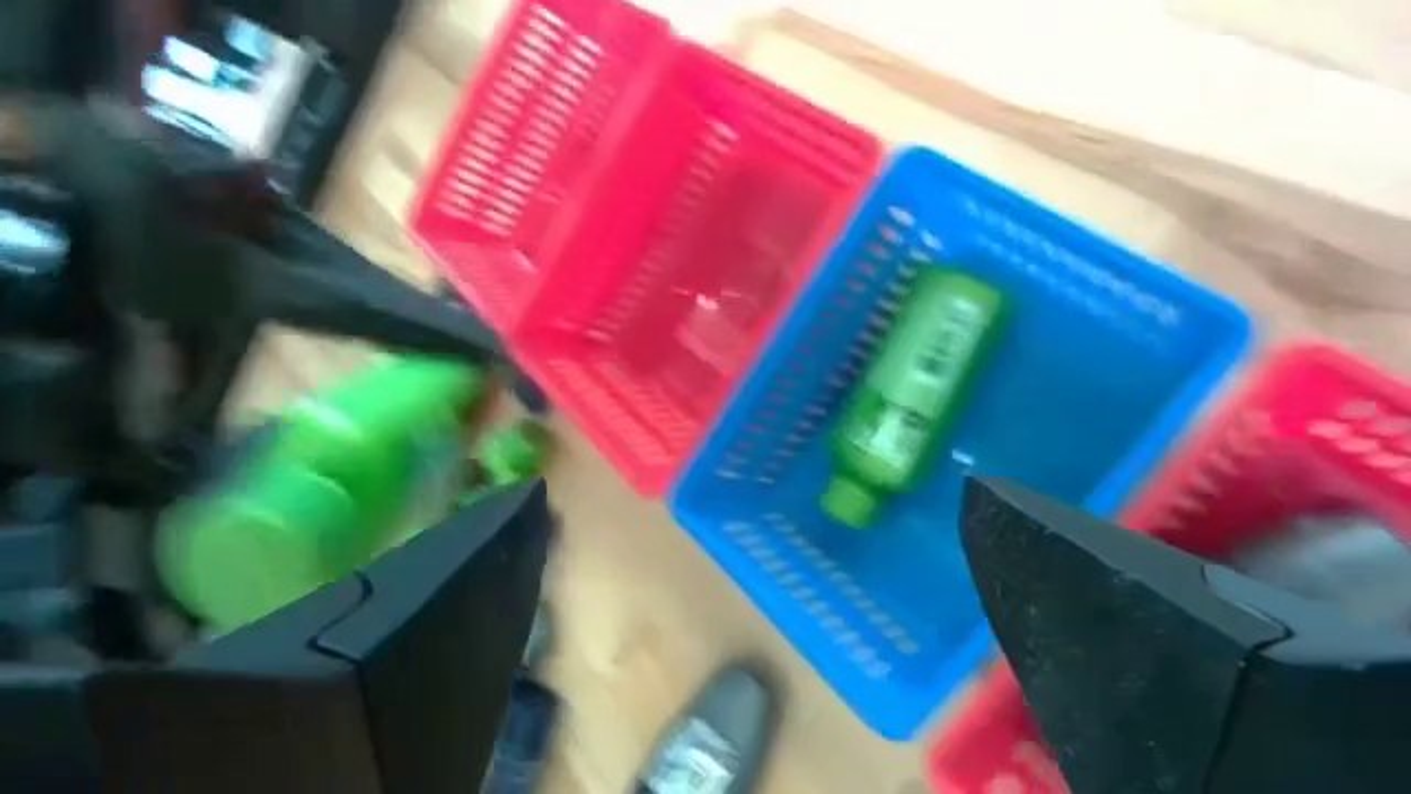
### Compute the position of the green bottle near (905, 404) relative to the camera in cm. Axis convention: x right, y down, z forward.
(7.0, 0.3, 24.9)

